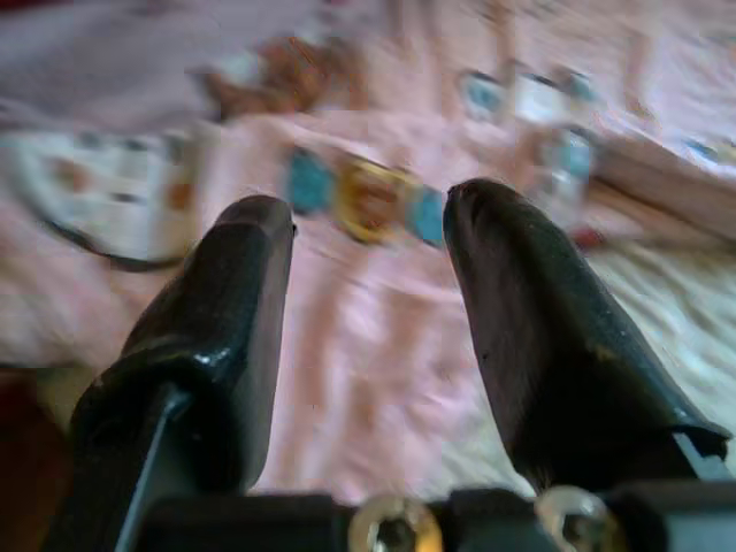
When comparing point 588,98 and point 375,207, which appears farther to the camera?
point 588,98

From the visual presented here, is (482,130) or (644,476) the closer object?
(644,476)

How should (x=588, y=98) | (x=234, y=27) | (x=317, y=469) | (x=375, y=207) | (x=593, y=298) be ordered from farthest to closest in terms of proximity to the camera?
(x=588, y=98), (x=234, y=27), (x=375, y=207), (x=317, y=469), (x=593, y=298)

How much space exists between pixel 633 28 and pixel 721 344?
1.381 ft

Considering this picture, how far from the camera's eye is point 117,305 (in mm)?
334

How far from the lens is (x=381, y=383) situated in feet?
1.099

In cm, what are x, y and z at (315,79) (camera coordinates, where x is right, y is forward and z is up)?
(-4.9, 47.5, 19.9)

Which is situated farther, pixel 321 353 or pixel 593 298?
pixel 321 353

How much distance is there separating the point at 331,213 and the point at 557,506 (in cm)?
32.2

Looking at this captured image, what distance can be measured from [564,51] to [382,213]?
0.370m

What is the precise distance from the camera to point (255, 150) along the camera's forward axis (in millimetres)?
363

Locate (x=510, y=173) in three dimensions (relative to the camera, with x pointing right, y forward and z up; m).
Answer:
(0.125, 0.391, 0.085)

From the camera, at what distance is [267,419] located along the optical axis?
0.079 meters

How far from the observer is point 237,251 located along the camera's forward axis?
0.067m

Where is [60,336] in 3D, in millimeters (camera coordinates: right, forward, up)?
(-215, 328, -45)

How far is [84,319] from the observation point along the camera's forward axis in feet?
1.080

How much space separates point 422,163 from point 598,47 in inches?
14.13

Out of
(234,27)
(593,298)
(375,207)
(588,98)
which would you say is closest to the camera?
(593,298)

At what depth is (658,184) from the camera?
43.2cm

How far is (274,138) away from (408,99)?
0.165 metres

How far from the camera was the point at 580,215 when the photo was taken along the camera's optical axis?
1.402ft

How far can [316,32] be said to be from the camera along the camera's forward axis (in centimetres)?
49.5

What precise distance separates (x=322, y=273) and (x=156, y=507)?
304mm
